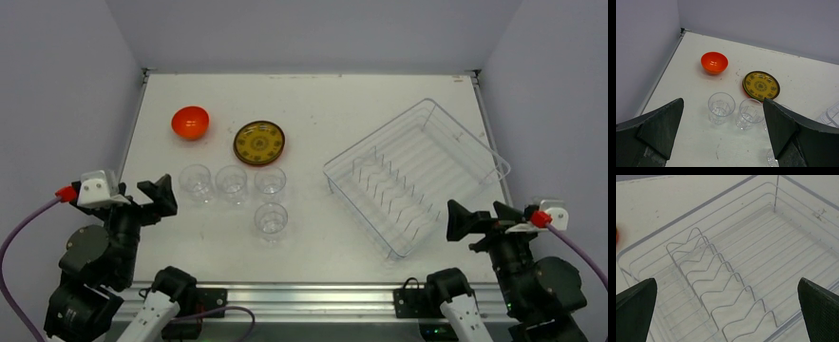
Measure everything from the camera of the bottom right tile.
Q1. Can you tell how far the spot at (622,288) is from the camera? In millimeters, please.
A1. It's 562 mm away.

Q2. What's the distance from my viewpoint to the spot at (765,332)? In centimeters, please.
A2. It's about 44.7 cm away.

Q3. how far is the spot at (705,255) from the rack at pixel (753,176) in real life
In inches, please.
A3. About 8.6 in.

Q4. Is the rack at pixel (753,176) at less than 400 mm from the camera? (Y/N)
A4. N

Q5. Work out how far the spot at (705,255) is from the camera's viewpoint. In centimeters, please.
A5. 57.9 cm.

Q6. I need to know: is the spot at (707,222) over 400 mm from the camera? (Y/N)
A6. Y

